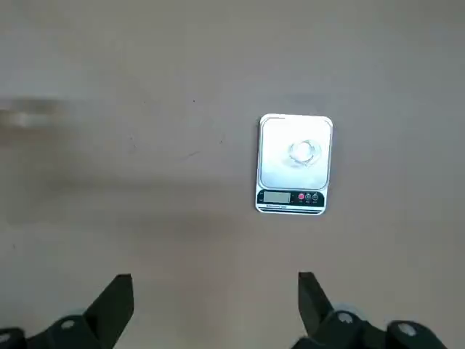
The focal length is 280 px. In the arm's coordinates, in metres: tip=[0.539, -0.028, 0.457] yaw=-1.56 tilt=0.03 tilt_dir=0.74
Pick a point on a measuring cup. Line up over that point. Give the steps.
Measuring cup: pixel (305, 152)
Going straight down, the gripper lands at: (234, 181)
Gap right in the picture ≈ 0.143 m
Gap up in the picture ≈ 0.062 m
Picture right, in the arm's axes = (cos(yaw), sin(yaw)) = (cos(-1.56), sin(-1.56)) = (0.011, -1.000)
Picture up, in the arm's axes = (-sin(yaw), cos(yaw)) = (1.000, 0.011)
Move = gap right × picture right + gap up × picture up = 0.143 × (0.011, -1.000) + 0.062 × (1.000, 0.011) = (0.064, -0.142) m
Goal = tip + move = (0.539, -0.028) + (0.064, -0.142) = (0.603, -0.170) m
Distance to move = √(0.064² + (-0.142)²) = 0.156 m
Lined up before moving (within 0.02 m)? 0.156 ≥ 0.02, so no
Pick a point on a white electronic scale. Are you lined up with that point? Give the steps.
White electronic scale: pixel (279, 164)
Going straight down, the gripper lands at: (234, 181)
Gap right in the picture ≈ 0.090 m
Gap up in the picture ≈ 0.038 m
Picture right, in the arm's axes = (cos(yaw), sin(yaw)) = (cos(-1.56), sin(-1.56)) = (0.011, -1.000)
Picture up, in the arm's axes = (-sin(yaw), cos(yaw)) = (1.000, 0.011)
Move = gap right × picture right + gap up × picture up = 0.090 × (0.011, -1.000) + 0.038 × (1.000, 0.011) = (0.039, -0.090) m
Goal = tip + move = (0.539, -0.028) + (0.039, -0.090) = (0.578, -0.118) m
Distance to move = √(0.039² + (-0.090)²) = 0.098 m
Lined up (within 0.02 m)? 0.098 ≥ 0.02, so no
